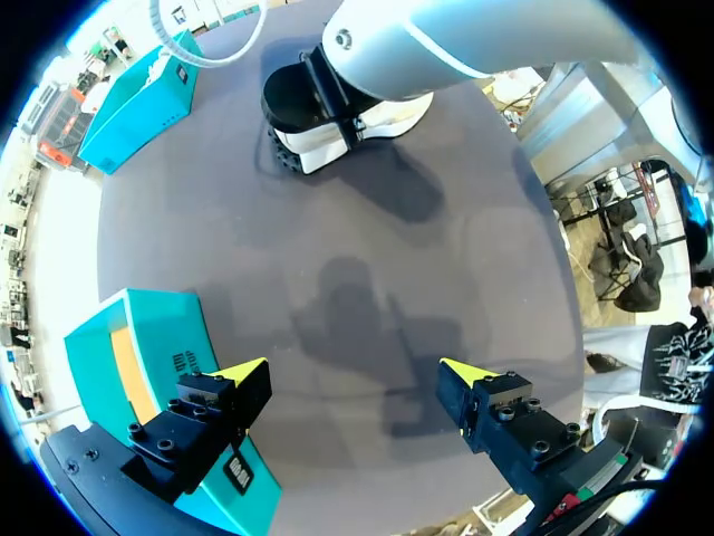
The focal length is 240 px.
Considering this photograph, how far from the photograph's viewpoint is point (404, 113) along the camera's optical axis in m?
0.289

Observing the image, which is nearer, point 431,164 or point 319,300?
point 319,300

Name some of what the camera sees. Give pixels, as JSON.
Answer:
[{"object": "shoe", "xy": [334, 128]}]

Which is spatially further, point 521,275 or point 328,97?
point 521,275

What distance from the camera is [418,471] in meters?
0.274

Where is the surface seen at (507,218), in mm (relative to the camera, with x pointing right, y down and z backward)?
(249, -90, -322)

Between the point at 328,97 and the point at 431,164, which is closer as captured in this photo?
the point at 328,97

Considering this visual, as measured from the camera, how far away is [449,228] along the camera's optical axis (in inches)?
12.46

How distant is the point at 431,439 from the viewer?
282 mm

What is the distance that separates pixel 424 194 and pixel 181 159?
0.447 m

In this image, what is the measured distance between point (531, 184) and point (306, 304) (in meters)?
0.451

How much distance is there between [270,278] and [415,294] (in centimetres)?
19.4

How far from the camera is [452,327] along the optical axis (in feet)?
0.989

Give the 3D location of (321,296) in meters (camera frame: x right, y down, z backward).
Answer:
(-0.043, 0.030, -0.301)

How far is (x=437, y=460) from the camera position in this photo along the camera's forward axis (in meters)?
0.277

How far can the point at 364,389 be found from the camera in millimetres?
289

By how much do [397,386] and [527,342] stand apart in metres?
0.230

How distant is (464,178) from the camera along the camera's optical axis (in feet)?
1.073
